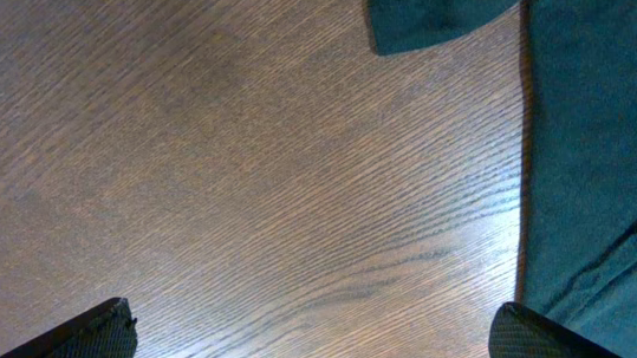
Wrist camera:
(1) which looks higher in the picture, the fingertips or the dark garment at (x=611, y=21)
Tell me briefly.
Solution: In the picture, the dark garment at (x=611, y=21) appears higher than the fingertips.
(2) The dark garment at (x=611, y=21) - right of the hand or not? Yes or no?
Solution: Yes
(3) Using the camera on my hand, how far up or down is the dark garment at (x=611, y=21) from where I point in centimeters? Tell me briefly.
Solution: Roughly 6.4 centimetres up.
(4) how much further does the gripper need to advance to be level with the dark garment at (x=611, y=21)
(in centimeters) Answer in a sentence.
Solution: The dark garment at (x=611, y=21) is 12.4 centimetres ahead.
